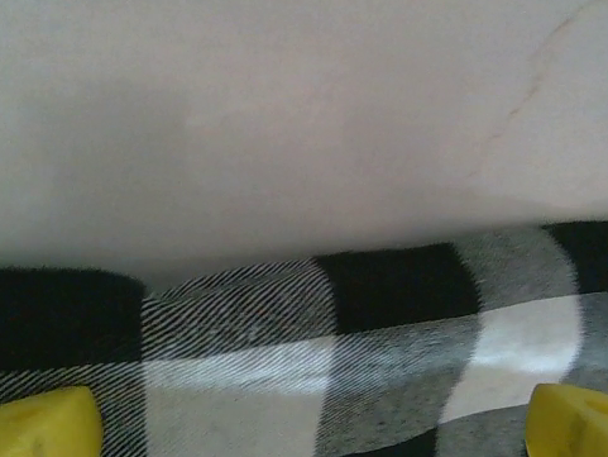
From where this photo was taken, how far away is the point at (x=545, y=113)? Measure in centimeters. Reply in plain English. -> From the viewpoint of this photo, the point at (x=545, y=113) is 14.2 cm away.
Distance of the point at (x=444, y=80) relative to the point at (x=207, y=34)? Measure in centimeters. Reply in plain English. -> The estimated distance from the point at (x=444, y=80) to the point at (x=207, y=34) is 6.2 cm.
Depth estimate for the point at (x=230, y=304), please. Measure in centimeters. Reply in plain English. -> In this image, the depth of the point at (x=230, y=304) is roughly 10.5 cm.
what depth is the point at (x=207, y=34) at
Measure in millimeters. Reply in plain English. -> The camera sees the point at (x=207, y=34) at a depth of 107 mm.
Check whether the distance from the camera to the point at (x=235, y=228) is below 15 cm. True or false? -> true
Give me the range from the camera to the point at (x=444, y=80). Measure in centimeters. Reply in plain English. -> The camera is separated from the point at (x=444, y=80) by 12.9 cm.
